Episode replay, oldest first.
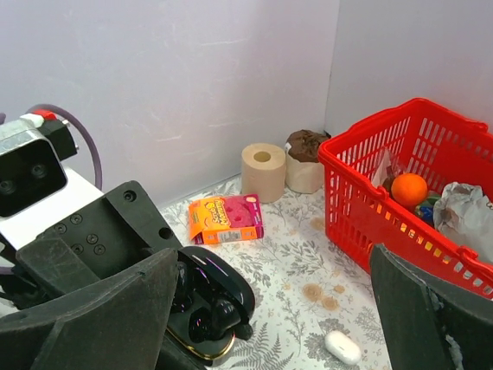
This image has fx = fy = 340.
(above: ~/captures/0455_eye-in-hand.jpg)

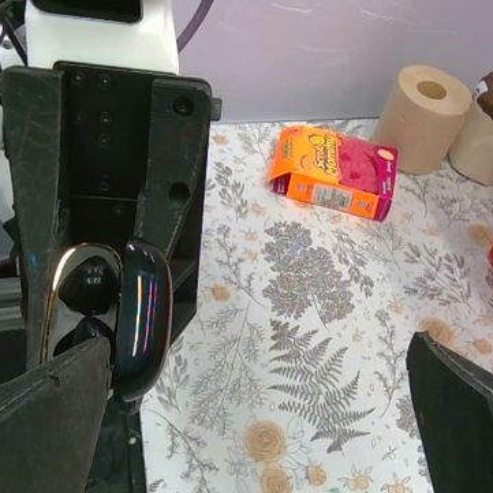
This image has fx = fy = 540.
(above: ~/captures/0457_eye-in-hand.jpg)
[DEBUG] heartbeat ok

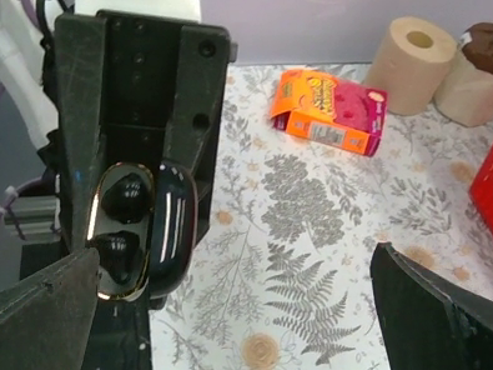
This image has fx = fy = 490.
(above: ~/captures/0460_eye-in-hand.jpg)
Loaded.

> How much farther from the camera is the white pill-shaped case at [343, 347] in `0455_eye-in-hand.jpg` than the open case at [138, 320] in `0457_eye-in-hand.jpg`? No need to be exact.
16 inches
